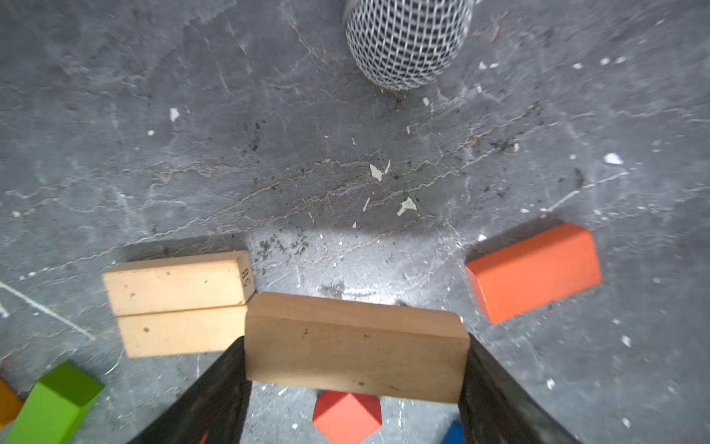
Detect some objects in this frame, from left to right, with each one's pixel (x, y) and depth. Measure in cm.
orange block: [343, 418], 14.6 cm
silver mesh cup: [397, 44], 8.7 cm
orange block: [561, 261], 12.7 cm

